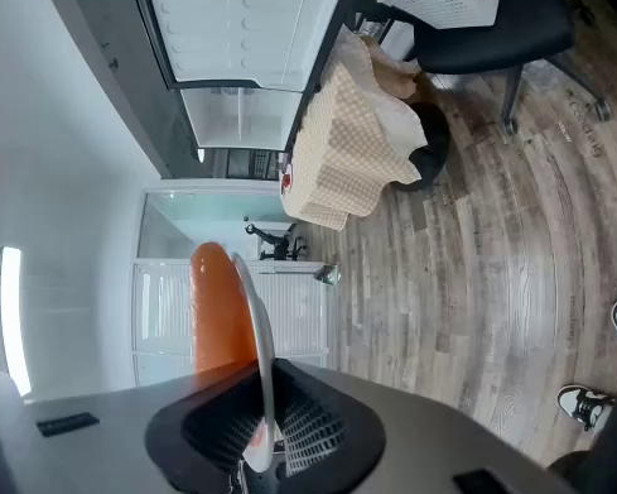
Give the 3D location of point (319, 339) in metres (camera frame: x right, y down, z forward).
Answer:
(0.153, 1.039, 2.027)

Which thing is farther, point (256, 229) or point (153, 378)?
point (256, 229)

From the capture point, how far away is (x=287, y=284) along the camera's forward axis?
2022 millimetres

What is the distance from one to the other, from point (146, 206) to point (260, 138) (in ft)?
6.587

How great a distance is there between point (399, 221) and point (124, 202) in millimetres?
2822

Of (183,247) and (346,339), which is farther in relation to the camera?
(183,247)

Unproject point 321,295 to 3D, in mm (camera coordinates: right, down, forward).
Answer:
(151, 540, 2129)

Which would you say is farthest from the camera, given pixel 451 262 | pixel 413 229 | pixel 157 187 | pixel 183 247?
pixel 183 247

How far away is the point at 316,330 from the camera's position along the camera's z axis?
6.676 ft

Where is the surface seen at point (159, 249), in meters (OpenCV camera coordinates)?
(-1.989, -0.013, 2.096)

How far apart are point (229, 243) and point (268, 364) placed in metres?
3.411

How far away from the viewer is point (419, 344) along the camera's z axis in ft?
2.978

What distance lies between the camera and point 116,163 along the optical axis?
141.4 cm

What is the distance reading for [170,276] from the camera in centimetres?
169.5

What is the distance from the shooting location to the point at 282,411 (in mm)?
81

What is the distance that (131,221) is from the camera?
1660 millimetres

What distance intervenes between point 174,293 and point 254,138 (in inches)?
69.26

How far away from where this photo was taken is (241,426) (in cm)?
6.8

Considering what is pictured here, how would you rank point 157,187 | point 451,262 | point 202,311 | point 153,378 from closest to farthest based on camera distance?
point 202,311
point 451,262
point 153,378
point 157,187

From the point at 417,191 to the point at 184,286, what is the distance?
2.148 metres

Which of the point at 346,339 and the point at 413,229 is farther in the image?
the point at 346,339

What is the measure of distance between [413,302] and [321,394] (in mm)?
1131

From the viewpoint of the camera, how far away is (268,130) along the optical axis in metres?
0.827
